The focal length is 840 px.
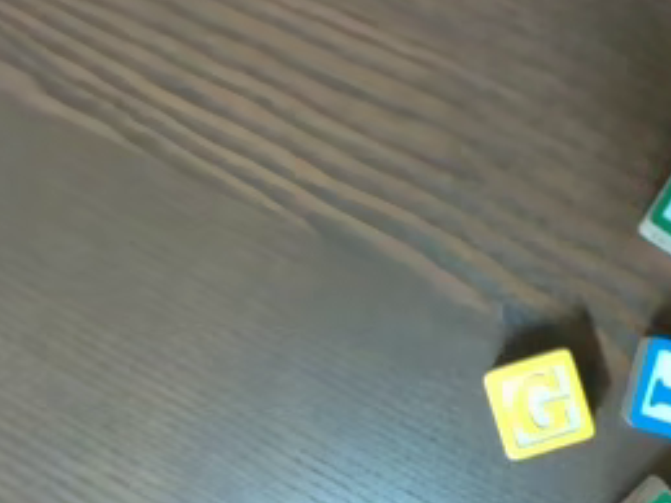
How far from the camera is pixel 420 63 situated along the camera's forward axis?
1.044 ft

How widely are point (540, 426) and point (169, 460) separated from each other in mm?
143

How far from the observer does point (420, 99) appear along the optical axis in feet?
1.039

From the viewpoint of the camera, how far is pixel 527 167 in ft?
1.000

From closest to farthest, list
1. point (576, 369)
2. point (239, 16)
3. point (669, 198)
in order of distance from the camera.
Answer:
point (669, 198) → point (576, 369) → point (239, 16)

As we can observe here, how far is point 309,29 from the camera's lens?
0.330 metres

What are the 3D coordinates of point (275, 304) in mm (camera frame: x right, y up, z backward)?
(-21, -20, -322)

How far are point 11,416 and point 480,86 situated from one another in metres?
0.219

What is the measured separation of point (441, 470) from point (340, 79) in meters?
0.151

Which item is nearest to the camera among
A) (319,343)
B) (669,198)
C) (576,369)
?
(669,198)

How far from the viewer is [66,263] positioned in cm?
34.4

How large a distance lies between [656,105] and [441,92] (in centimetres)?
7.9

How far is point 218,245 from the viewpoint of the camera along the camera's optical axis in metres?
0.330

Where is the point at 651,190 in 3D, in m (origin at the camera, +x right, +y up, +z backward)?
(0.114, 0.022, -0.293)

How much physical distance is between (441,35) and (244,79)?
0.253 ft

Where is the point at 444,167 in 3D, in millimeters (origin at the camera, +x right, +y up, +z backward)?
(41, 31, -312)

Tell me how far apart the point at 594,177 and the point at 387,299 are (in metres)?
0.088

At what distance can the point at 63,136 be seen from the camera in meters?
0.349

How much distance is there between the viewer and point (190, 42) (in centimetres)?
34.1

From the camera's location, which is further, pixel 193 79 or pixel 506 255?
pixel 193 79

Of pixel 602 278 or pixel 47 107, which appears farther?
pixel 47 107

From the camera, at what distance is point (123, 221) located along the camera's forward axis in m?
0.340
